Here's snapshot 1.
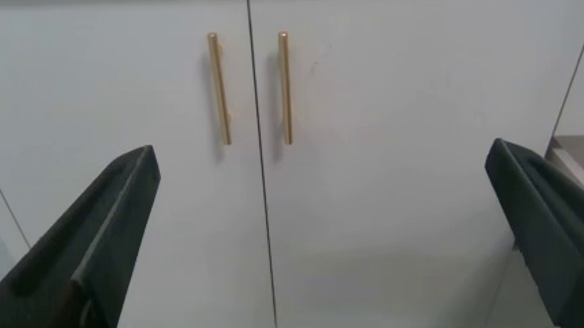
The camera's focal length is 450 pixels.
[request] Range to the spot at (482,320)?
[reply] The estimated depth of the spot at (482,320) from the camera is 79.0 cm.
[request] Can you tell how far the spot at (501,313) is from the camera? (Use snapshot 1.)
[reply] Relative to the camera, the spot at (501,313) sits at a depth of 77.7 cm.
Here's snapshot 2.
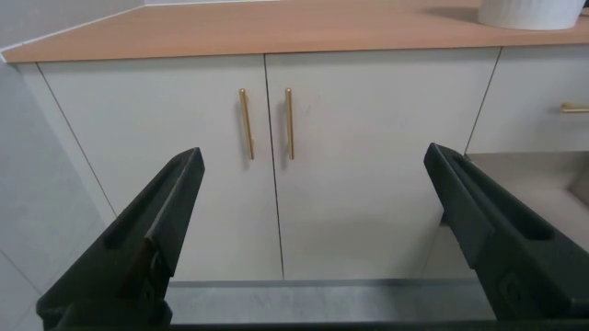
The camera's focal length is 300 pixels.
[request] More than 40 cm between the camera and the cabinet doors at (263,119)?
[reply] yes
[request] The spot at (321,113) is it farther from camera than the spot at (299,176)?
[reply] no
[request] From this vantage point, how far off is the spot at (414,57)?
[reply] The camera sees the spot at (414,57) at a depth of 47.4 cm.
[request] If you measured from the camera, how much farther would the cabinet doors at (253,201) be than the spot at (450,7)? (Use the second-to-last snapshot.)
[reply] Measured from the camera, the cabinet doors at (253,201) sits behind the spot at (450,7) by 15.0 cm.
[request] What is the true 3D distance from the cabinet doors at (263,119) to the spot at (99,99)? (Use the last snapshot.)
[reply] The Euclidean distance from the cabinet doors at (263,119) to the spot at (99,99) measures 28.4 cm.
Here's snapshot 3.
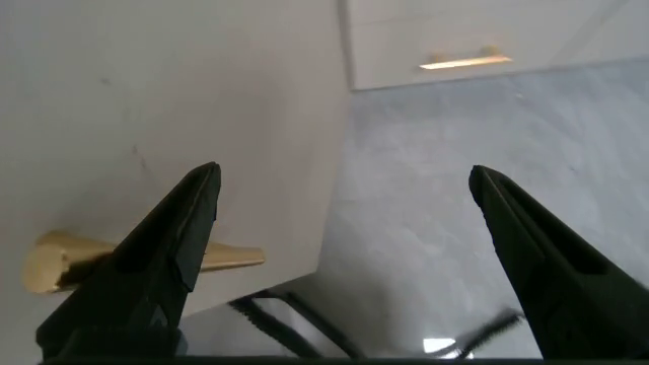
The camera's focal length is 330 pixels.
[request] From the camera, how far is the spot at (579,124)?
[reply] The spot at (579,124) has a depth from the camera of 74.4 cm.
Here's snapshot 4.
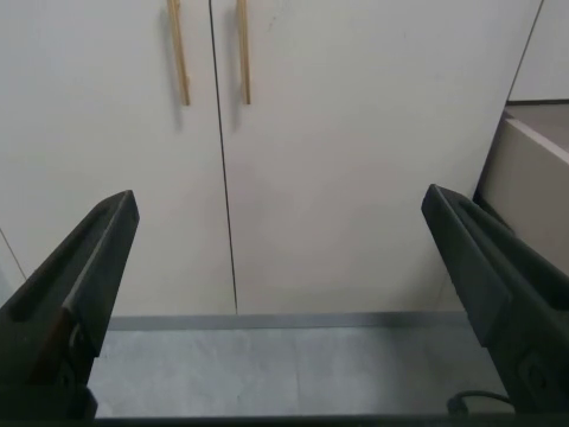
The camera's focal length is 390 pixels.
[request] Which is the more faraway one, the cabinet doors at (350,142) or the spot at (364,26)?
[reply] Measured from the camera, the farther of the cabinet doors at (350,142) and the spot at (364,26) is the cabinet doors at (350,142).
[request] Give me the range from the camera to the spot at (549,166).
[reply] Seen from the camera, the spot at (549,166) lies at a depth of 47.0 cm.
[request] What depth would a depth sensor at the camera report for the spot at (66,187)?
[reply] In camera coordinates, the spot at (66,187) has a depth of 55.3 cm.
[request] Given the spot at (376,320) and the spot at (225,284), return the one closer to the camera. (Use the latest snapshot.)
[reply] When the spot at (376,320) and the spot at (225,284) are compared by distance to the camera, the closer is the spot at (225,284).
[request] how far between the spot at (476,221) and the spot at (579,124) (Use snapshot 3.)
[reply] The Euclidean distance from the spot at (476,221) to the spot at (579,124) measures 32.5 cm.
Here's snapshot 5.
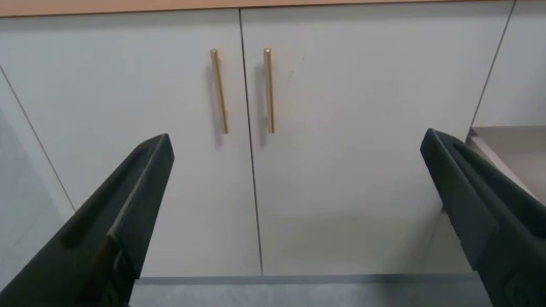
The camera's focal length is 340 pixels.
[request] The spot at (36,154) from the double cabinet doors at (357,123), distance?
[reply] The spot at (36,154) and the double cabinet doors at (357,123) sit about 56.7 cm from each other.
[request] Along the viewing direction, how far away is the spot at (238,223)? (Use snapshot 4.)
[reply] Along the camera's viewing axis, the spot at (238,223) is 61.3 cm out.
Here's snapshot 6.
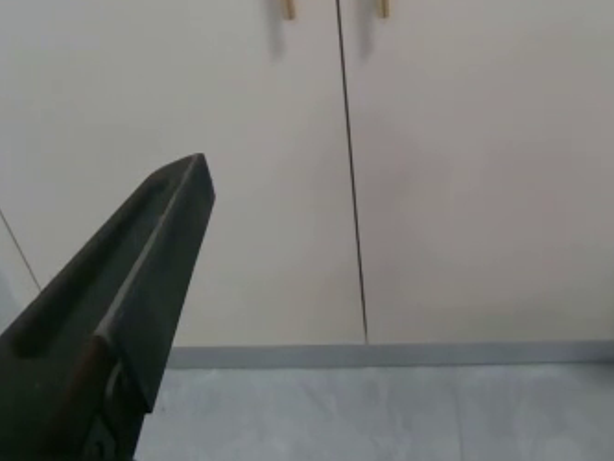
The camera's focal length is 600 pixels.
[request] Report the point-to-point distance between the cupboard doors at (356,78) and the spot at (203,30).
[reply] The distance separating the cupboard doors at (356,78) and the spot at (203,30) is roughly 13.5 cm.
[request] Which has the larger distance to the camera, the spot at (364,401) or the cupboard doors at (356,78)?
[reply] Between the cupboard doors at (356,78) and the spot at (364,401), the one that lies farther from the camera is the spot at (364,401).
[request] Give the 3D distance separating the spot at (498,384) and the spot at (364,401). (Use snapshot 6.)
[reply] The spot at (498,384) and the spot at (364,401) sit about 18.0 cm from each other.
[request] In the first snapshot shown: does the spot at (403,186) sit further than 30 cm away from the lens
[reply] yes
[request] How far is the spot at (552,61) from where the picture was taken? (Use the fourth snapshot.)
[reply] From the lens, the spot at (552,61) is about 50.5 cm away.
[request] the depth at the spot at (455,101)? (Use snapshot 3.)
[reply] Looking through the camera, the spot at (455,101) is about 77.5 cm away.
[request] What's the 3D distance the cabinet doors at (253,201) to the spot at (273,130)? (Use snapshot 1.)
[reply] Taking depth into account, the cabinet doors at (253,201) and the spot at (273,130) are 11.9 cm apart.
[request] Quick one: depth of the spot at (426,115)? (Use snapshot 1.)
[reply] Measured from the camera, the spot at (426,115) is 55.2 cm away.
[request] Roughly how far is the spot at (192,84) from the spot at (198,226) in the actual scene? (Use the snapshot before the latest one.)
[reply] Going straight from the spot at (192,84) to the spot at (198,226) covers 32.3 cm.
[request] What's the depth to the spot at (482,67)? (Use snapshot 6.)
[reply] The camera sees the spot at (482,67) at a depth of 50.9 cm.
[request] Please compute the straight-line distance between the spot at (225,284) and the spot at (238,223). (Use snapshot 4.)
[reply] In the real scene, the spot at (225,284) and the spot at (238,223) are separated by 13.8 cm, point to point.
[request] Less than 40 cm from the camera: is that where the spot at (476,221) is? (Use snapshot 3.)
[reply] no
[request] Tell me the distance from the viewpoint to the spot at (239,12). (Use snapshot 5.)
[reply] The estimated depth of the spot at (239,12) from the camera is 46.4 cm.
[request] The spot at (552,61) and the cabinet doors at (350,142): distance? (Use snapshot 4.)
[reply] Taking depth into account, the spot at (552,61) and the cabinet doors at (350,142) are 26.0 cm apart.
